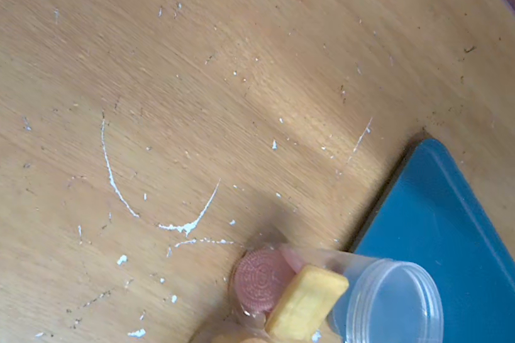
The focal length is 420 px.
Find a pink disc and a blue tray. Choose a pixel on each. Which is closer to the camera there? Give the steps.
Pink disc: at (265, 274), depth ≈ 30.0 cm
Blue tray: at (428, 227), depth ≈ 42.4 cm
Compare the depths: 30.0 < 42.4
Closer: pink disc
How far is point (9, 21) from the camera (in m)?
0.261
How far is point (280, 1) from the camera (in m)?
0.372
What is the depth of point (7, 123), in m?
0.254
